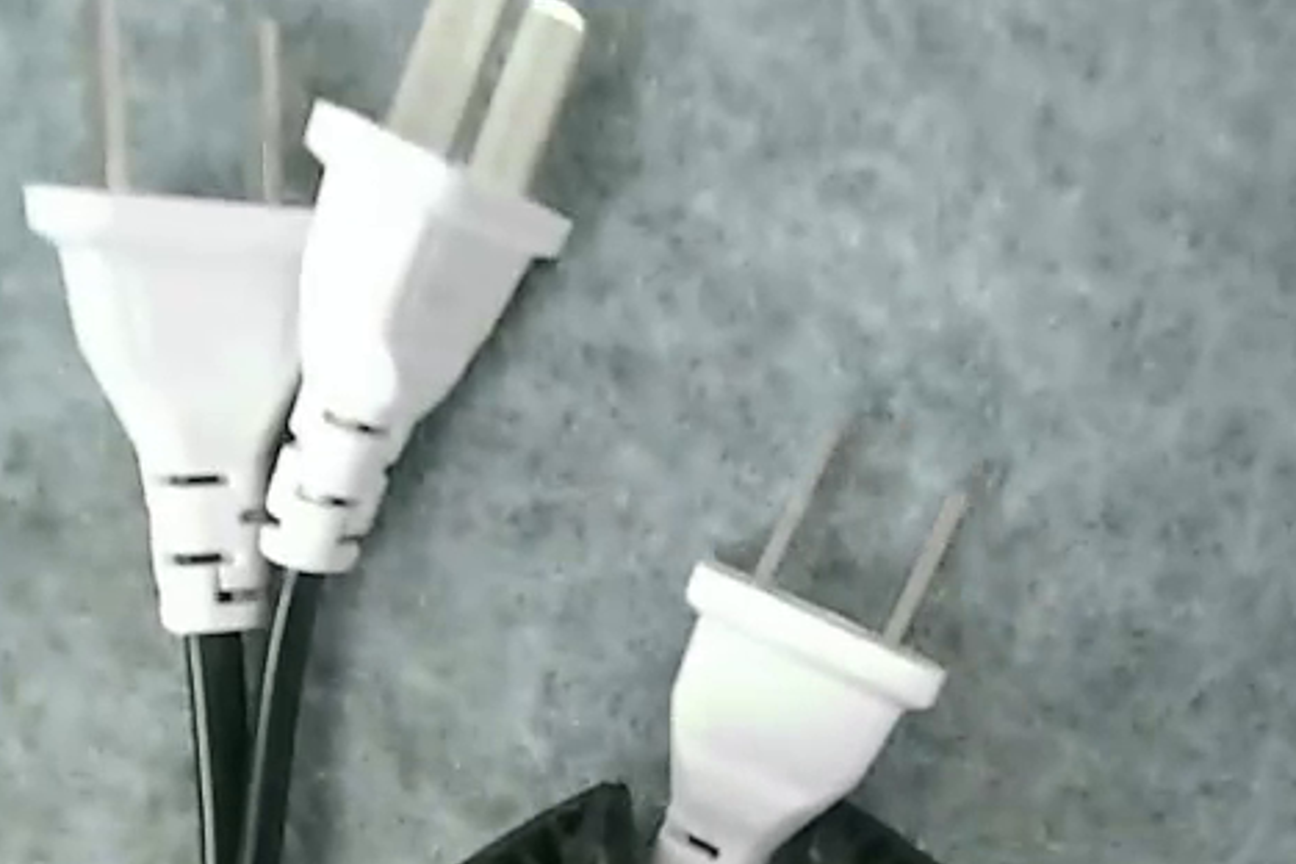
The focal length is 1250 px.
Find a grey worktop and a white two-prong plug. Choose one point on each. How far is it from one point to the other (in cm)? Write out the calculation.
Grey worktop: pixel (1266, 297), depth ~ 12.5 cm
White two-prong plug: pixel (796, 696), depth ~ 11.4 cm
Difference across the image ~ 6.1 cm
Depth difference = 12.5 - 11.4 = 1.1 cm
Total distance = sqrt(difference across the image**2 + depth difference**2) = sqrt(6.1**2 + 1.1**2) = 6.2 cm
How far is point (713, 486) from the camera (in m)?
0.126
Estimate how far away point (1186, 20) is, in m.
0.123
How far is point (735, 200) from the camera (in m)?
0.124
